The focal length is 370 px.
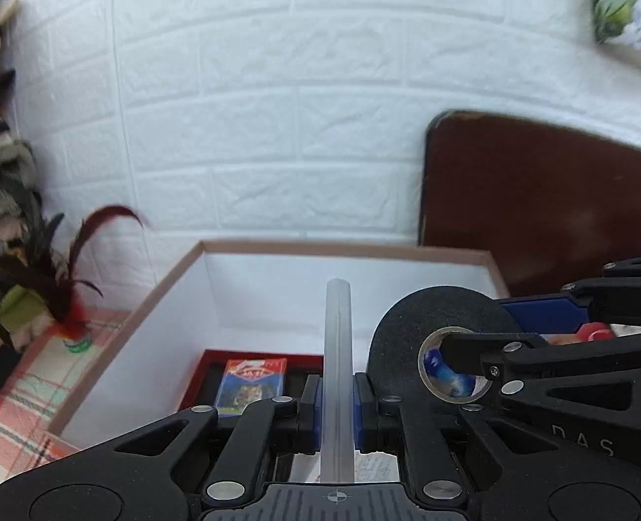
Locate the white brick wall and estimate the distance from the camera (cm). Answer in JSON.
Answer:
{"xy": [269, 107], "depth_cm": 33.2}

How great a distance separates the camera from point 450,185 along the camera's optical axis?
1.081ft

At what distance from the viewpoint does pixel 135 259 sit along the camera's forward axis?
43.8cm

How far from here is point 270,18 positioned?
0.287 metres

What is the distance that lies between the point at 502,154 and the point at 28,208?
1.775 feet

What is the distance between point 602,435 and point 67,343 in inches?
20.41

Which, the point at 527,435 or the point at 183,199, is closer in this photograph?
the point at 527,435

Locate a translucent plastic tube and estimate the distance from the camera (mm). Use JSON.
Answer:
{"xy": [337, 354], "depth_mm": 145}

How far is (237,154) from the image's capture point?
35.9 centimetres

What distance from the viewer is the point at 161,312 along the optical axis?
0.309m

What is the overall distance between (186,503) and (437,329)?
11.9 cm

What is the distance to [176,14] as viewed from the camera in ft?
0.946

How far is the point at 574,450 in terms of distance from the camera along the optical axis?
0.059 meters

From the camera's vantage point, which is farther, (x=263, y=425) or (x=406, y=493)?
(x=263, y=425)

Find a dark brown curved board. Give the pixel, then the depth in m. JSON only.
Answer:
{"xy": [541, 197], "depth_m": 0.312}

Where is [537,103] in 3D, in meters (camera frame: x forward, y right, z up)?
(0.287, 0.206, 0.157)

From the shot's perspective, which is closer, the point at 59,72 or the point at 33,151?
the point at 59,72

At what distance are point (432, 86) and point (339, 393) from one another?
288mm

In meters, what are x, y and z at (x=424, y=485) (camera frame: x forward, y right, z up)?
(0.057, 0.019, -0.041)

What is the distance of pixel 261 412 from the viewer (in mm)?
92

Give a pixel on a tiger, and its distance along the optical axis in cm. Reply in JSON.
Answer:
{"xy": [248, 387], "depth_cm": 31.3}
